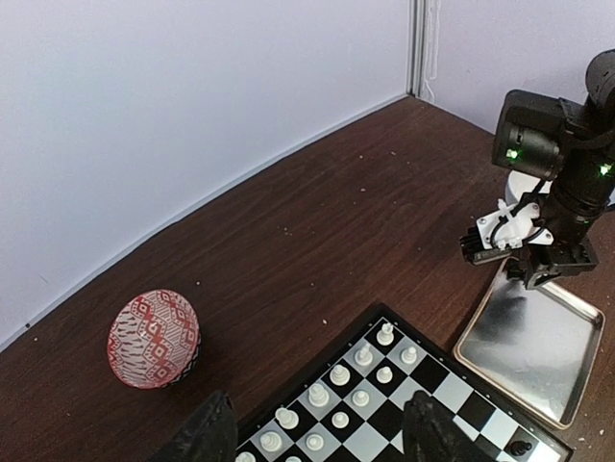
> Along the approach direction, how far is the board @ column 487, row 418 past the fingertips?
100 millimeters
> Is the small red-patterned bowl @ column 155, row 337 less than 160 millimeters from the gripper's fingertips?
Nope
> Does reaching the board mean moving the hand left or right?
Right
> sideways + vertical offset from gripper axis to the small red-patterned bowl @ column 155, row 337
Left: 201 millimeters / down: 167 millimeters
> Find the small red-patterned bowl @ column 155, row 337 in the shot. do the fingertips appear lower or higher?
Lower
